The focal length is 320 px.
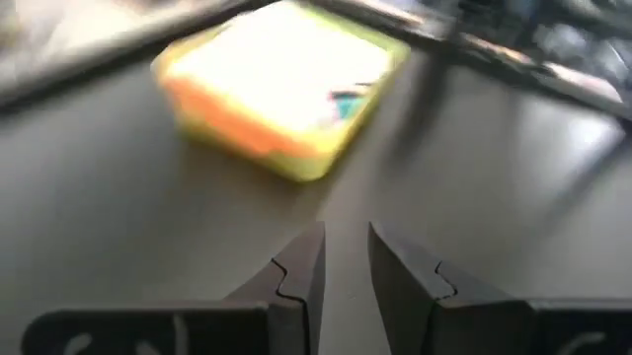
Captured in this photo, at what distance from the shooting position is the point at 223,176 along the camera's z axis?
285 millimetres

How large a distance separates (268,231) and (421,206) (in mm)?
154

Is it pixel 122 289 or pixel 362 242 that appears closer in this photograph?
pixel 122 289

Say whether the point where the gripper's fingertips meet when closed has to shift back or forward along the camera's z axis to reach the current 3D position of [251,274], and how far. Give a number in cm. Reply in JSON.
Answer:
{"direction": "forward", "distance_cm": 11.9}

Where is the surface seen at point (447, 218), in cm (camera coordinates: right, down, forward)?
(12.6, 3.7, 31.1)

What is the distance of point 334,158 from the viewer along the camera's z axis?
0.334 metres

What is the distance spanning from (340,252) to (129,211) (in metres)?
0.165

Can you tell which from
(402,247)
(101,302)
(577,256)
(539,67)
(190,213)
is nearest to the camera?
(402,247)

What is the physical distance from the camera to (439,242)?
0.288 m

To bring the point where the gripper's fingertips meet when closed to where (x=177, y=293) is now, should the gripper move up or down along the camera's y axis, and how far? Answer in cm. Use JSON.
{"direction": "down", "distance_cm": 5.5}

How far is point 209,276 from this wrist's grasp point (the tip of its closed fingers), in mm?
148

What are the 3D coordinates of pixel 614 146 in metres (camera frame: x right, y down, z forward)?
(0.470, -0.054, 0.502)

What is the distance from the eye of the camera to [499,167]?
39.1 centimetres

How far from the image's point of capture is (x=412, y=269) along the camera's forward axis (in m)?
0.070

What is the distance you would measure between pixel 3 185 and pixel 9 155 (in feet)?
0.113

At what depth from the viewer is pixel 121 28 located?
1.361 feet

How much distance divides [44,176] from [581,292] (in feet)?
1.518

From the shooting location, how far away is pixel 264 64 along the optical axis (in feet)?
1.047

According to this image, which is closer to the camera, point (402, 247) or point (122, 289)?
point (402, 247)

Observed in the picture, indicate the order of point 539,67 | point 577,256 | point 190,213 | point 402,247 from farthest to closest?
point 539,67 → point 577,256 → point 190,213 → point 402,247

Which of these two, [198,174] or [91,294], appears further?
[198,174]

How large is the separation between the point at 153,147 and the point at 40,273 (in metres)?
0.130

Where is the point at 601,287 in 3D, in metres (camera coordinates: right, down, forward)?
(0.263, 0.100, 0.294)

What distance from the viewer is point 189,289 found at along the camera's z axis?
0.694 ft

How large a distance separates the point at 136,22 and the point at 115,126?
222mm

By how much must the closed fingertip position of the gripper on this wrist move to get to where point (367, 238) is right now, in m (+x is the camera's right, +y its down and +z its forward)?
(0.032, 0.030, 0.163)

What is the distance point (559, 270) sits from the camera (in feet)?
0.974
